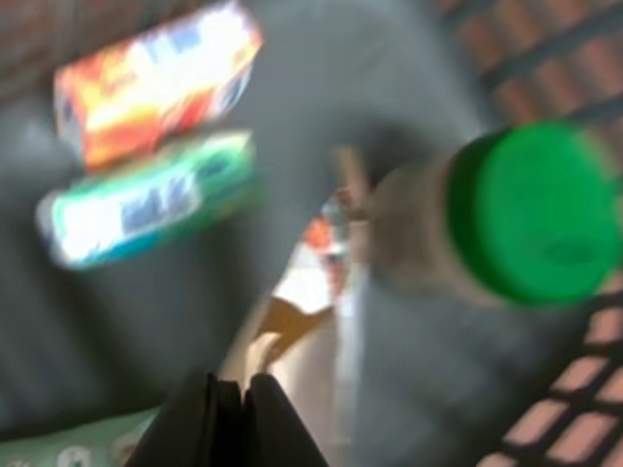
How far back from the lens is the lid at <535, 226> (inches)? Leave out the unit.
9
Confirm or deny: the lid at <535, 226> is wider than 4.5 in. (Y/N)
N
